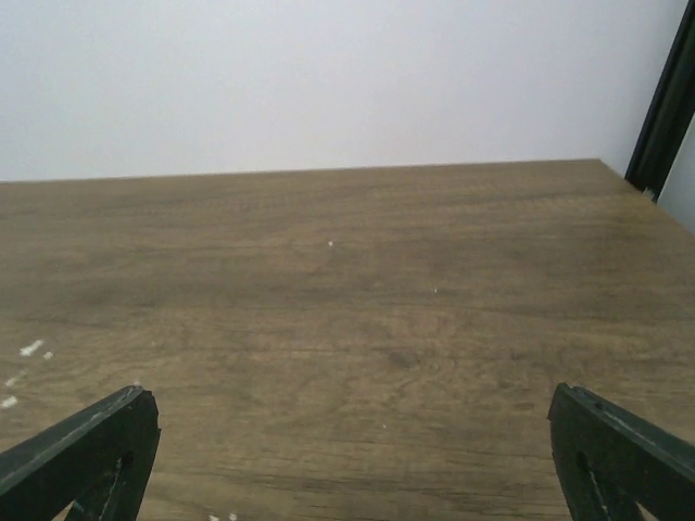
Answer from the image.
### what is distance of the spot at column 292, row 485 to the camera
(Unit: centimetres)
19.6 centimetres

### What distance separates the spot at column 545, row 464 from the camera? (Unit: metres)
0.198 metres

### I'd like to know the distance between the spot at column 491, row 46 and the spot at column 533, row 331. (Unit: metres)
0.308 metres

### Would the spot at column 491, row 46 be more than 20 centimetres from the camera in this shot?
yep

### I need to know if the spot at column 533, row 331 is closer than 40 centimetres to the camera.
yep

